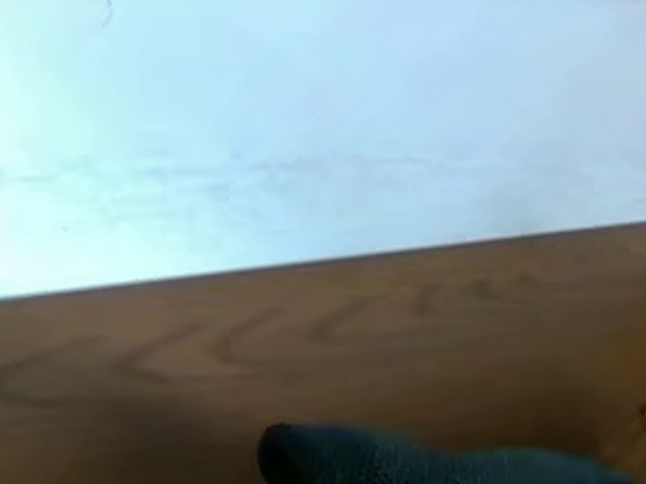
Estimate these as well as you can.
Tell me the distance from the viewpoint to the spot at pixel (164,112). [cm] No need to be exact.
about 65 cm
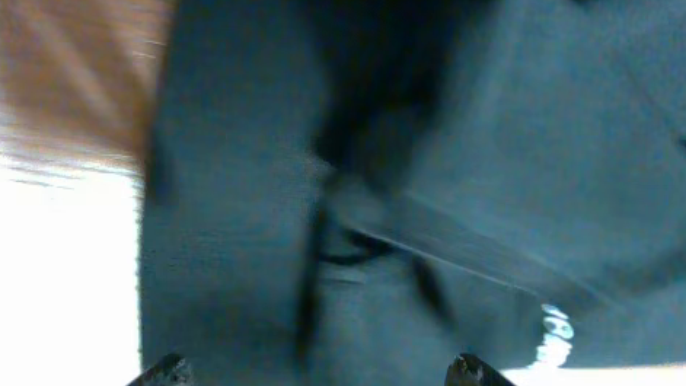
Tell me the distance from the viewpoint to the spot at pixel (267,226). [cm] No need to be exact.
about 14 cm
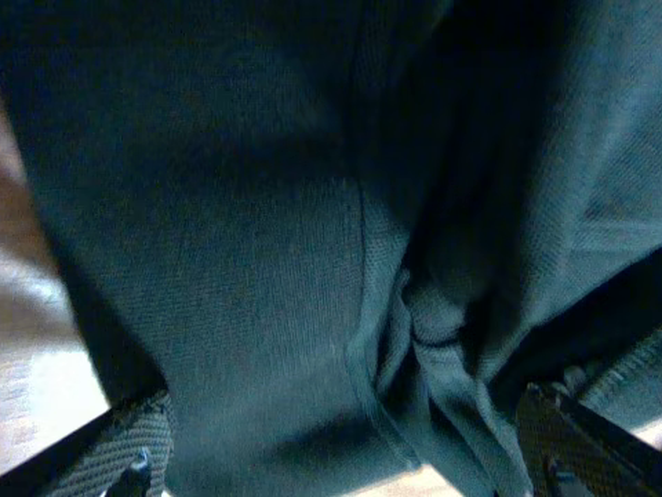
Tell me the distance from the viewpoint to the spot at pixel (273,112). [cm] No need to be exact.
about 8 cm
